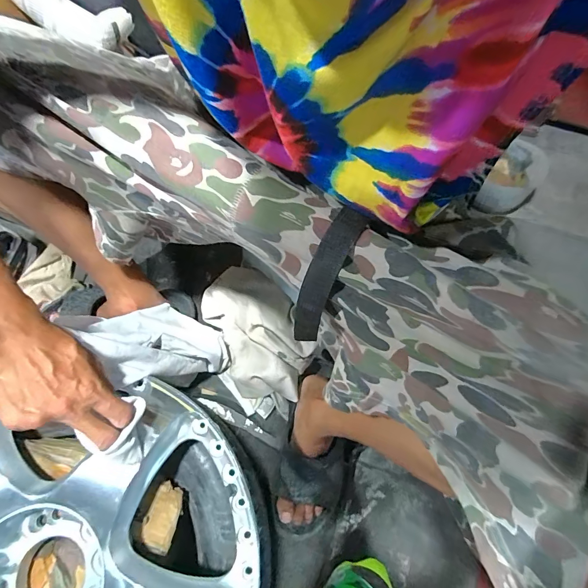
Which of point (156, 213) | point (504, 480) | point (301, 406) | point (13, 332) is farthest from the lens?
point (301, 406)

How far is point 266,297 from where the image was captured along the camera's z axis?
24.19 inches

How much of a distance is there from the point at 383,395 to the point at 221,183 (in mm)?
244

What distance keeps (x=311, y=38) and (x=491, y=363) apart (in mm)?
223

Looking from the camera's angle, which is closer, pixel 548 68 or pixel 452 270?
pixel 548 68

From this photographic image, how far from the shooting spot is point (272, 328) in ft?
1.957

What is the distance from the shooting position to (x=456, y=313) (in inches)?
9.61

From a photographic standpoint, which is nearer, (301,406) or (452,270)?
(452,270)

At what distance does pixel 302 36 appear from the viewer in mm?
184

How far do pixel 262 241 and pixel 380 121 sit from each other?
0.132 m

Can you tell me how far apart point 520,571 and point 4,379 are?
430mm

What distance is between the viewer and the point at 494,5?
152mm

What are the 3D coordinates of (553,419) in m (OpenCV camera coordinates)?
(0.157, 0.076, 0.212)

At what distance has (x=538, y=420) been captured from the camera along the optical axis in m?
0.217

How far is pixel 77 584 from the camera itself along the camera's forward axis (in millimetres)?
397

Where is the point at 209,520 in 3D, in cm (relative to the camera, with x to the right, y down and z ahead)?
(-10.9, 29.1, 45.0)

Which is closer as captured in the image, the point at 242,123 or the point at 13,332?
the point at 242,123

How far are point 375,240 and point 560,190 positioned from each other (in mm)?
860

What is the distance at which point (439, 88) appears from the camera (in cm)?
18.3

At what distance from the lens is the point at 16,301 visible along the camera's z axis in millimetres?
305

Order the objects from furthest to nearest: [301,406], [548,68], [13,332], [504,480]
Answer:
[301,406] → [13,332] → [504,480] → [548,68]

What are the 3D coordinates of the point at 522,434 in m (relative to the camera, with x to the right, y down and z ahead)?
(0.146, 0.090, 0.224)

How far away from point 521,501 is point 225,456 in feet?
0.997
